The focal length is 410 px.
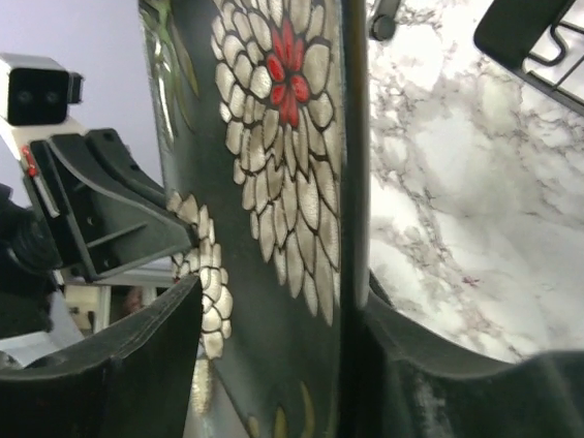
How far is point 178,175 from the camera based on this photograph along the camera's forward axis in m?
0.234

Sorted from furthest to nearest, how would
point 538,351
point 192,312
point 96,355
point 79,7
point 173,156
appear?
point 79,7 → point 538,351 → point 173,156 → point 192,312 → point 96,355

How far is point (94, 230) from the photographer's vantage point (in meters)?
0.267

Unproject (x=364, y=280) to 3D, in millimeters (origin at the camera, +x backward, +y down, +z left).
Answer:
(-95, 14, -17)

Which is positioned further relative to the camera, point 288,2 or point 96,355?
point 288,2

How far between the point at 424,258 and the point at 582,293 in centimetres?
12.9

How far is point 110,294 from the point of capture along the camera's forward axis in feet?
8.310

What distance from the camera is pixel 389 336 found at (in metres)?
0.086

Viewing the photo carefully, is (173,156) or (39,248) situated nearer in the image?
(173,156)

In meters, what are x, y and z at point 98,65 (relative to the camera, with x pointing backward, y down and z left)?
(-0.661, -0.251, 0.317)

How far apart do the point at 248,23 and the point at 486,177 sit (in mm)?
246

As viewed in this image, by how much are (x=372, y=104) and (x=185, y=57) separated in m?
0.303

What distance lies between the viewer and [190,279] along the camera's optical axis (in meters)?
0.137

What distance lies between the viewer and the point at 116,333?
0.090 metres

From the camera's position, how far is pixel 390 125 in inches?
16.70

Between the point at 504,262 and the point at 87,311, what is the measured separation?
2625 mm

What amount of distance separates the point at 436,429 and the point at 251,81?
121 millimetres

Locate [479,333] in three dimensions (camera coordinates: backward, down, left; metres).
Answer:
(-0.300, 0.085, -0.139)

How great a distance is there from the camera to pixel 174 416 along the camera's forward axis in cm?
10.6

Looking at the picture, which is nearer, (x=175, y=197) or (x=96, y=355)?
(x=96, y=355)

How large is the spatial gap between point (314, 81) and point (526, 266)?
24.5cm

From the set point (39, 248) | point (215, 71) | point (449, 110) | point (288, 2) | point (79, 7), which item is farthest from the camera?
point (79, 7)

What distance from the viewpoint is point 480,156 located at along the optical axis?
12.62 inches
